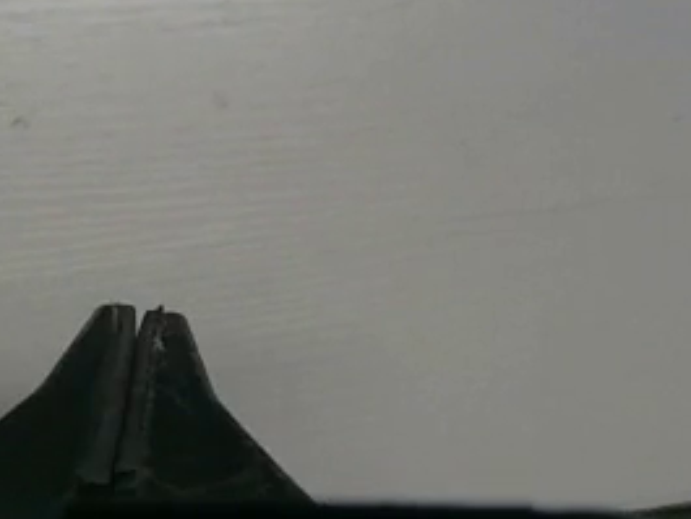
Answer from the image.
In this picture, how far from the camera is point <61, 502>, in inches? 3.1
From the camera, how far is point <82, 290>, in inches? 10.7
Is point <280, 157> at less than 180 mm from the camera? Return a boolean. False
